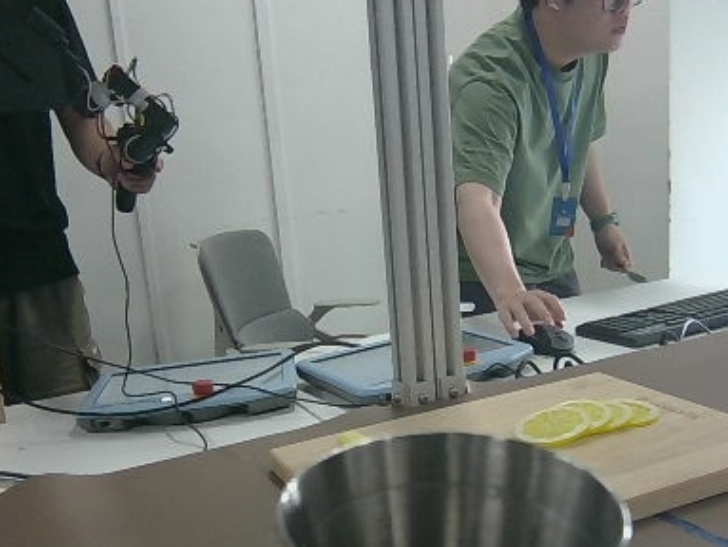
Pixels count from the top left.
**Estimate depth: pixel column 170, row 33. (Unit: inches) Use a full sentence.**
The z-distance from the camera to pixel column 170, row 33 is 101.6 inches.

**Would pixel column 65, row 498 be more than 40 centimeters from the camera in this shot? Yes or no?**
Yes.

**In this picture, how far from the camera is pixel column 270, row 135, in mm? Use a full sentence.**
From the lens, pixel column 270, row 135 is about 2722 millimeters away.

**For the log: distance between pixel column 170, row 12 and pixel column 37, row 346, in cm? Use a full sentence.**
A straight line from pixel column 170, row 12 to pixel column 37, row 346 would be 126.8 centimeters long.

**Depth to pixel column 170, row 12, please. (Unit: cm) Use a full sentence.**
The distance between the lens and pixel column 170, row 12 is 257.2 centimeters.

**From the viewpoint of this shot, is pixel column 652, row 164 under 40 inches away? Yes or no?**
No.

